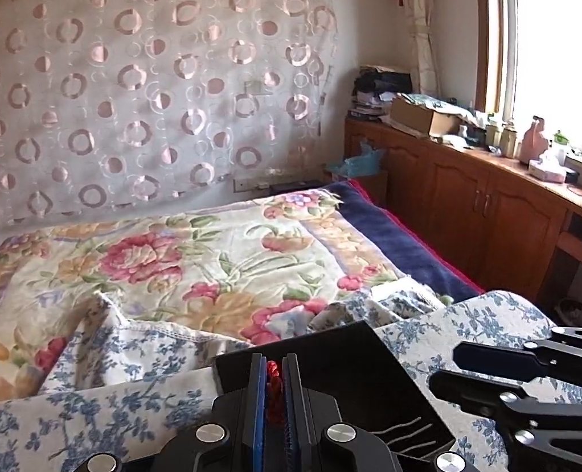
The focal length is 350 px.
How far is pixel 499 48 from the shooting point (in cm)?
150.6

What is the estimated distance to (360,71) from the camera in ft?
6.811

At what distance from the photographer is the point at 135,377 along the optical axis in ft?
1.850

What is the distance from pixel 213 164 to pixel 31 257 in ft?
4.033

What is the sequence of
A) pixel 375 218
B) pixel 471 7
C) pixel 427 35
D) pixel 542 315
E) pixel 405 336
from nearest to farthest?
pixel 405 336
pixel 542 315
pixel 375 218
pixel 471 7
pixel 427 35

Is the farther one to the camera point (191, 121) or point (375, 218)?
point (191, 121)

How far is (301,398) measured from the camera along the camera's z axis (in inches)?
3.37

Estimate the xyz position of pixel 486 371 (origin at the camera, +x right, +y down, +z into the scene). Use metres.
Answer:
(0.118, 0.077, 0.174)

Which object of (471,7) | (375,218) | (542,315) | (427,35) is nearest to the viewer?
(542,315)

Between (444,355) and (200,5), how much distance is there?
6.462ft

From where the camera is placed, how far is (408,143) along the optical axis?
1.724m

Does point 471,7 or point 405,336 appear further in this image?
point 471,7

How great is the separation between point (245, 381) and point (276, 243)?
2.879ft

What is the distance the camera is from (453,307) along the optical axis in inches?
14.82

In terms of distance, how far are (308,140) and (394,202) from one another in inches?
25.64

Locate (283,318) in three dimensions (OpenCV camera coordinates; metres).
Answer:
(-0.016, 0.181, 0.753)

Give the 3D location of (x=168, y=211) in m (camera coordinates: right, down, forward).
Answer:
(-0.722, -0.154, 1.989)

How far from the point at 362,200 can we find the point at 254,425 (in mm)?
1358

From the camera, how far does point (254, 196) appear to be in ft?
7.108

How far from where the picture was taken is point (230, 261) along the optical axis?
1016mm

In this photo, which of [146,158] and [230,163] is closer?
[146,158]

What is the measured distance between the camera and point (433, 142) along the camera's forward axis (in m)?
1.559

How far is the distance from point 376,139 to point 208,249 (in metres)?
1.318
